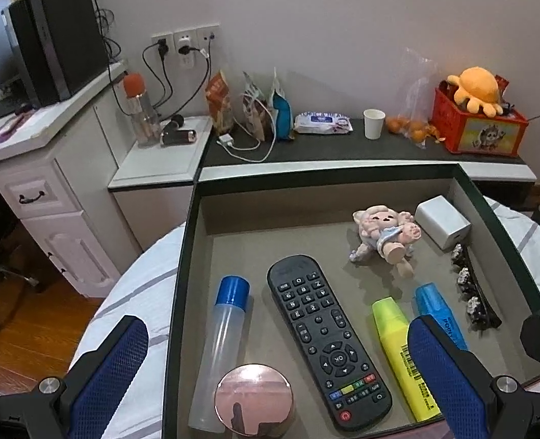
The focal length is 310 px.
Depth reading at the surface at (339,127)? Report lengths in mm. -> 1024 mm from the camera.
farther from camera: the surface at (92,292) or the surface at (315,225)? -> The surface at (92,292) is deeper.
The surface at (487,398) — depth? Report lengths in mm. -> Approximately 57 mm.
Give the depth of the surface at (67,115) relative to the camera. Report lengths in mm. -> 672 mm or so.
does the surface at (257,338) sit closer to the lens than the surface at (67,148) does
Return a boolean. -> True
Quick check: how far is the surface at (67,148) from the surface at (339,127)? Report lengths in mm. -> Looks like 851 mm.
